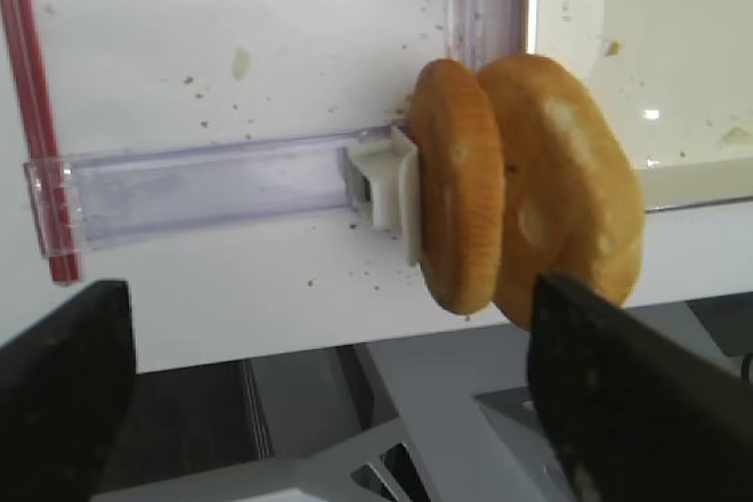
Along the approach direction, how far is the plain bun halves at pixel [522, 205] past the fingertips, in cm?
9.6cm.
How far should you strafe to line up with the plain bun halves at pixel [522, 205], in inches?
Right: 2.5in.
